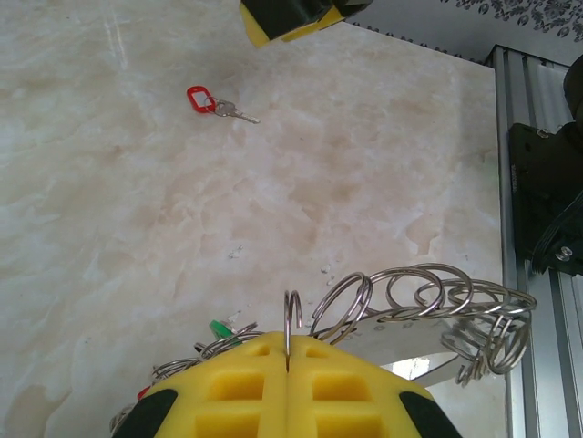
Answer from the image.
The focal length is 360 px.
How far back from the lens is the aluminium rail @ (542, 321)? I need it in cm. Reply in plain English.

28.4 cm from the camera.

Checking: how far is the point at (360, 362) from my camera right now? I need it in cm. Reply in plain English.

I'd say 7.5 cm.

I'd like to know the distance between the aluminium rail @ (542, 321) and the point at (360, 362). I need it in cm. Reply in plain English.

The distance is about 28.6 cm.

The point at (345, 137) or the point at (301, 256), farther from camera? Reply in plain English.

The point at (345, 137), it's more distant.

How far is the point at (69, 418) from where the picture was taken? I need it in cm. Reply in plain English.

Close to 20.4 cm.

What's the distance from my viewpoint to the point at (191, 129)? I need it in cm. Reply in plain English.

35.9 cm or so.

